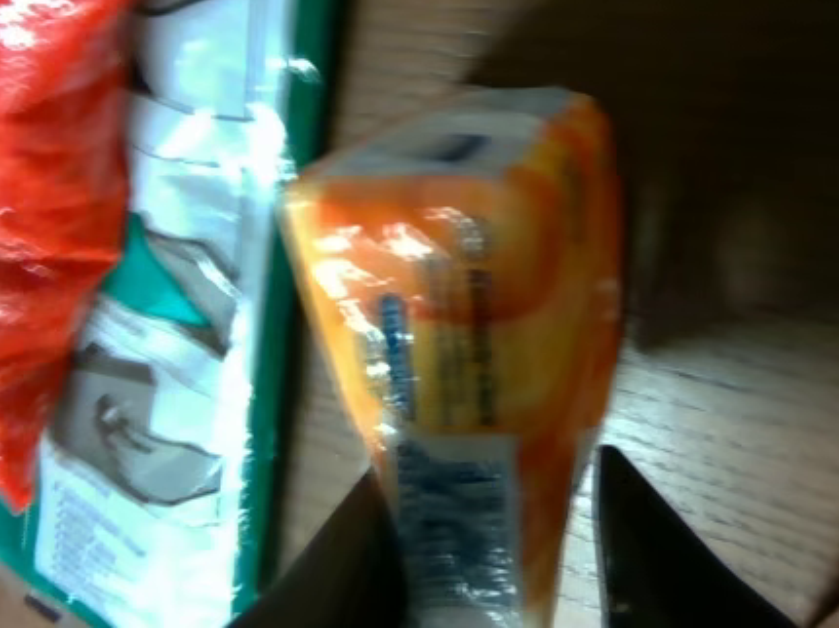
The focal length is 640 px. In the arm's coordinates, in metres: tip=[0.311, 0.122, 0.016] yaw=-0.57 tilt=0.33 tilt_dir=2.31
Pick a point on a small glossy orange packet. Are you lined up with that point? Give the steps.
Small glossy orange packet: pixel (455, 219)
Spot straight below the gripper: (484, 506)
Gap right in the image ≈ 0.003 m
Gap up in the image ≈ 0.049 m
Image right, in the arm's axes = (cos(yaw), sin(yaw)) = (cos(-0.57), sin(-0.57)) = (0.842, -0.540)
Image up, in the arm's axes = (-sin(yaw), cos(yaw)) = (0.540, 0.842)
Move = gap right × image right + gap up × image up = 0.003 × (0.842, -0.540) + 0.049 × (0.540, 0.842) = (0.029, 0.040) m
New position = tip + move = (0.311, 0.122) + (0.029, 0.040) = (0.340, 0.162) m
Distance to move = √(0.029² + 0.040²) = 0.049 m
Lined up (within 0.02 m)? 0.049 ≥ 0.02, so no
